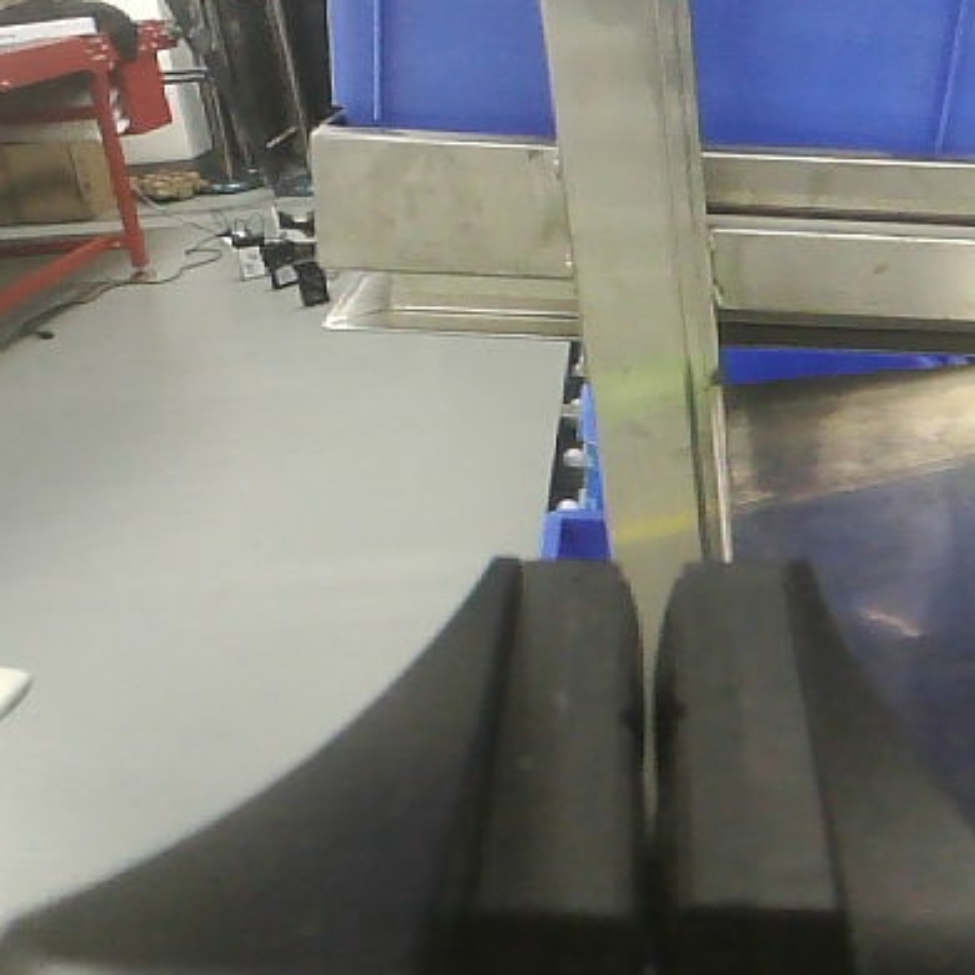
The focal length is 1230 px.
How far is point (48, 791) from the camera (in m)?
1.601
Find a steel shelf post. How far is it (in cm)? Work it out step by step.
Pixel: (634, 190)
Edges: (573, 234), (704, 218)
Size in pixels = √((704 − 573)² + (234 − 218)²) = 132 px
Actual size ≈ 6.0 cm
Depth = focal length × actual size / size in pixels = 1230 × 6.0 / 132 = 55.9 cm
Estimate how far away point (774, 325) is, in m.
0.598
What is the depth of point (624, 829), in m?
0.081
